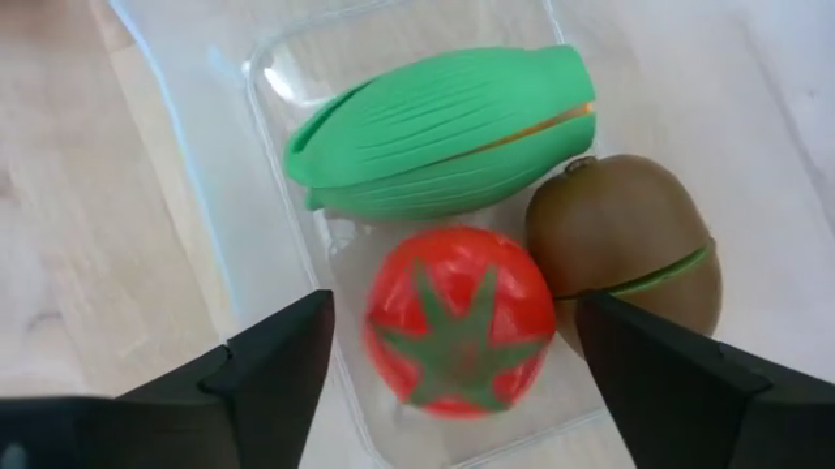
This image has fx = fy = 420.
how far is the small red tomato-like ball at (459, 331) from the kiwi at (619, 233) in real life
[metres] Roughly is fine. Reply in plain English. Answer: The actual distance between the kiwi at (619, 233) and the small red tomato-like ball at (459, 331) is close to 0.05 m.
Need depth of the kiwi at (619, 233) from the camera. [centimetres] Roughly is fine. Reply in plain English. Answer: The kiwi at (619, 233) appears at a camera distance of 11 cm.
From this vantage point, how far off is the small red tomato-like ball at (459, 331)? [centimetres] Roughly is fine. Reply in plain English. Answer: The distance between the lens and the small red tomato-like ball at (459, 331) is 11 cm.
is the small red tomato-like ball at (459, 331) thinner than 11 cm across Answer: yes
